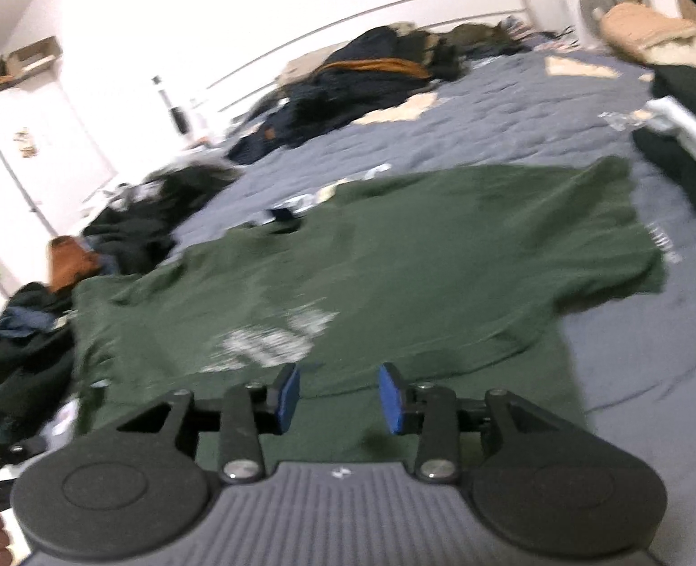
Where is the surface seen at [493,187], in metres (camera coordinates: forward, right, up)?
(0.292, 0.140, 0.092)

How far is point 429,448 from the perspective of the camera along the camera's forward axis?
2.49 inches

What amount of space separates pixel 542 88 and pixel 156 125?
84.96 inches

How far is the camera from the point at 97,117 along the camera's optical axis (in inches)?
66.97

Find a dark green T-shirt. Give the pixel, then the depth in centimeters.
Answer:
[388,269], 30.1 centimeters

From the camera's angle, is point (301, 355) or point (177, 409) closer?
point (177, 409)

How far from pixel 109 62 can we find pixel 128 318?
221.1 cm

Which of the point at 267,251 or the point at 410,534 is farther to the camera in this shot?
the point at 267,251

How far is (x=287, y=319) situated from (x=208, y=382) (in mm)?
92

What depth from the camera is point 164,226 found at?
2.077 feet

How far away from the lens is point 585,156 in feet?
1.01

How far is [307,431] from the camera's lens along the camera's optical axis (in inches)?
8.17

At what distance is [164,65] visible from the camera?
1.48 m

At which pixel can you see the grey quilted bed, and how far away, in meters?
(523, 120), 0.428 meters

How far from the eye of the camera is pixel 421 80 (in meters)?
0.75

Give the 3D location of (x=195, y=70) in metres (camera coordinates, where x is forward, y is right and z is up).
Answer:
(1.488, -0.860, 1.223)

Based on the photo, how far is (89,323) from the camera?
42.3 cm

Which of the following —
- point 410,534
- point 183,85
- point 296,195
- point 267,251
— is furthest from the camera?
point 183,85

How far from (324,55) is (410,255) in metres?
1.26
